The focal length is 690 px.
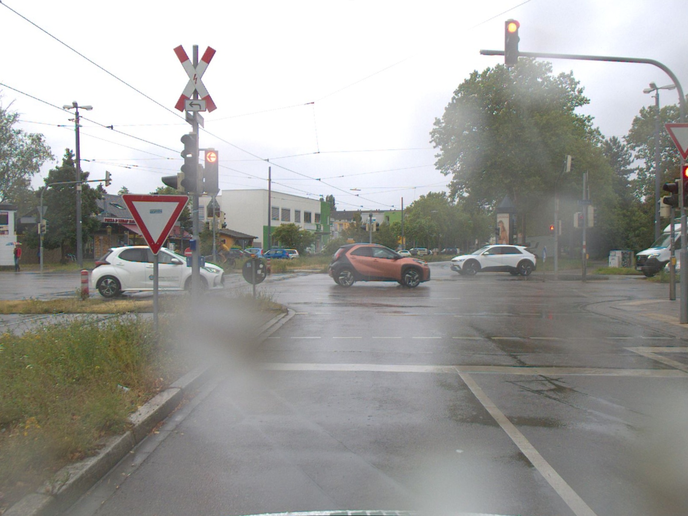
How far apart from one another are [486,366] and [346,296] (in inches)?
642

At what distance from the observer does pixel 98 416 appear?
5174mm

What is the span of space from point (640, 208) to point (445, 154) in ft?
150

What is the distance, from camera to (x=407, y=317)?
595 inches

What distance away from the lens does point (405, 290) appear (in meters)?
23.6

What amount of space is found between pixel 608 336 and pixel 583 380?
4.28m

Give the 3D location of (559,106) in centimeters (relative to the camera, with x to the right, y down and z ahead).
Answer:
(1773, -1188, 5689)

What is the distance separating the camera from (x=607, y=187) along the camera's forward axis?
54.8 metres

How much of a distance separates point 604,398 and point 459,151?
50045 millimetres

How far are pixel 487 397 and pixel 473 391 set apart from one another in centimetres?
23

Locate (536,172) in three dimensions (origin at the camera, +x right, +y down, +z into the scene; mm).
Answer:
(15098, -6364, 54228)

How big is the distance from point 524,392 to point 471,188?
186ft

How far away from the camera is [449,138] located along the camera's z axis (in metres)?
59.2

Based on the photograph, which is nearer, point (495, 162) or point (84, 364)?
point (84, 364)

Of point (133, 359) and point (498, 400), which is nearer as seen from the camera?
point (498, 400)

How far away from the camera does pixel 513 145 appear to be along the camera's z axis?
5398 centimetres

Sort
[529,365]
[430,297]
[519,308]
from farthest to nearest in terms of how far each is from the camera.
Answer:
[430,297], [519,308], [529,365]

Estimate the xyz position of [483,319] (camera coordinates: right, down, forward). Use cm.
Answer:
(296, 125, 1478)

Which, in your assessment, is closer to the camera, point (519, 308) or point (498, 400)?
point (498, 400)

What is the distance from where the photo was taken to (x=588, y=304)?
1937 centimetres

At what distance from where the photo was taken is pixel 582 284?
27.1 m

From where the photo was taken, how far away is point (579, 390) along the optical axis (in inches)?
300

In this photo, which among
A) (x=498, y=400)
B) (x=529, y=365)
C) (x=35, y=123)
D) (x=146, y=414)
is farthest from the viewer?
(x=529, y=365)
